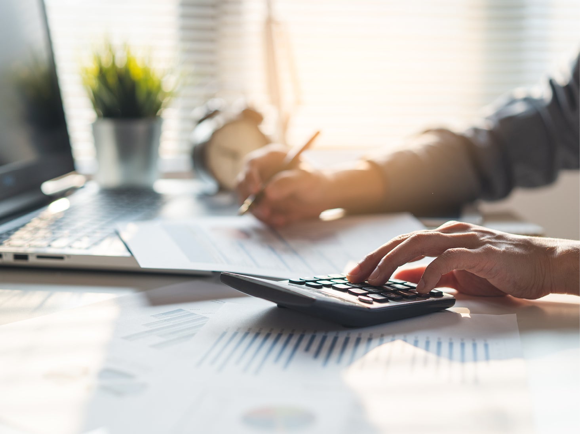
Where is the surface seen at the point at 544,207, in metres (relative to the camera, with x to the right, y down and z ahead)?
(0.74, -0.03, 1.56)

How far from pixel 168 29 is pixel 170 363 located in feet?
4.53

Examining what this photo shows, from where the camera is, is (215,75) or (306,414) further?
(215,75)

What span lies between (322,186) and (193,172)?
1.96ft

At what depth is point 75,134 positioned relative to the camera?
1.57 metres

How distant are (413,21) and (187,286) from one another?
134cm

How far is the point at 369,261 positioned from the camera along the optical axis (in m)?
0.49

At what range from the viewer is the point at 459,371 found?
34cm

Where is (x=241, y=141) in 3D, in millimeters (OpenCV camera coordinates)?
(-104, -160, 1157)

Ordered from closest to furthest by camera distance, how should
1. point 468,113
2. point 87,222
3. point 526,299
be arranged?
point 526,299, point 87,222, point 468,113

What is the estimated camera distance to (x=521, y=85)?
1.70 metres

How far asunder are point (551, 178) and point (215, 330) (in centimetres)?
82

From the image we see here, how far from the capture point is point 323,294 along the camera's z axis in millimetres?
433

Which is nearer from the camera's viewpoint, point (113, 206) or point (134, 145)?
point (113, 206)

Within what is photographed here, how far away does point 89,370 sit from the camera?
0.35 meters

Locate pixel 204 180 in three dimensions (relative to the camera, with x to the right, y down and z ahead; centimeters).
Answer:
(-19, -8, 120)

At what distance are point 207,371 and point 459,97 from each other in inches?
60.1

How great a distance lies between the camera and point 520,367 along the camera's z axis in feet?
1.14

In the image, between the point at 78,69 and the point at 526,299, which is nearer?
the point at 526,299

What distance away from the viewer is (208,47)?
1570 mm

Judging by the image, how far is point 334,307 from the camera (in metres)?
0.40

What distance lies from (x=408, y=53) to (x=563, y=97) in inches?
29.7

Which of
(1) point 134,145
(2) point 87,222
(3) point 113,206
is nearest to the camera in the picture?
(2) point 87,222
